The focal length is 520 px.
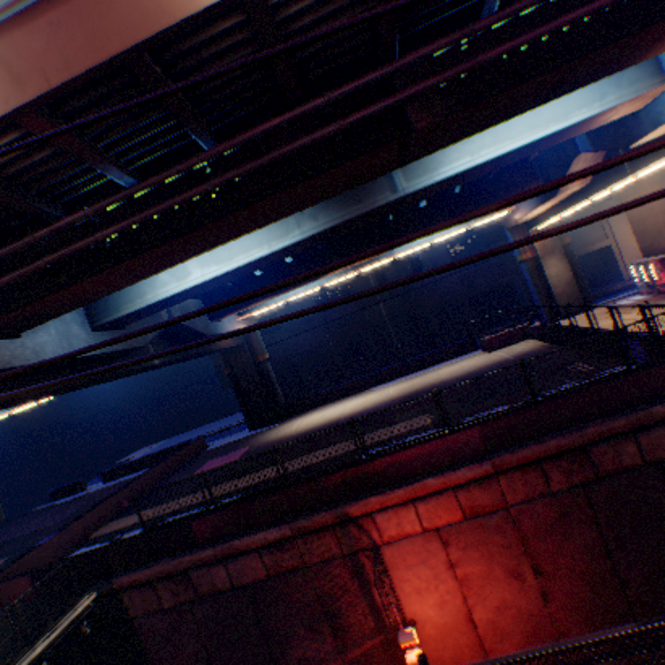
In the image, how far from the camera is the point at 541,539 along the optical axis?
1453 centimetres

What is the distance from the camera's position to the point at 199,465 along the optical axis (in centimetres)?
3127

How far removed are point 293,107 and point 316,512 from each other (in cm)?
1088

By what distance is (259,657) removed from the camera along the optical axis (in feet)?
50.9

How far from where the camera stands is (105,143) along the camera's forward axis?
870 cm

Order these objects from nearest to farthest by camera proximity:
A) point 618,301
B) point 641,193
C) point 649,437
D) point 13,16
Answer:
1. point 13,16
2. point 649,437
3. point 641,193
4. point 618,301

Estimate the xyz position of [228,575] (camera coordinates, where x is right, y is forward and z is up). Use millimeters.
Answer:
(-3196, 15485, -7439)

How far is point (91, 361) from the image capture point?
1716cm

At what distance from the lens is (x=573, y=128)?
49.4 ft

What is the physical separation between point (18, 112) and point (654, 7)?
1013 centimetres

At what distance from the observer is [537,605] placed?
1462 centimetres

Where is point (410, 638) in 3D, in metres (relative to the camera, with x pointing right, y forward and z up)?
(1.87, 12.79, -7.56)

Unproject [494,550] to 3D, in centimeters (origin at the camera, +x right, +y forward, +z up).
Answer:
(445, 1467, -611)

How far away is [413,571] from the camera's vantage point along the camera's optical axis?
587 inches

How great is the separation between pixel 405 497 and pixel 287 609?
5059mm

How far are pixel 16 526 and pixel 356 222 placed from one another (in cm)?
3347

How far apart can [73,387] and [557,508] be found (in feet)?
50.2

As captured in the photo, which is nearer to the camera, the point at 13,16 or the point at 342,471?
the point at 13,16

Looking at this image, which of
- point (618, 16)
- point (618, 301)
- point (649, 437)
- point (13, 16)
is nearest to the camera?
point (13, 16)

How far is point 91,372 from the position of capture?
10.2 feet

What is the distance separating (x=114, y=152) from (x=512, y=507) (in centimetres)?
1314

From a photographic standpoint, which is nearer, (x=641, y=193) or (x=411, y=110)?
(x=411, y=110)

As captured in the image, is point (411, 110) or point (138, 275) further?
point (138, 275)
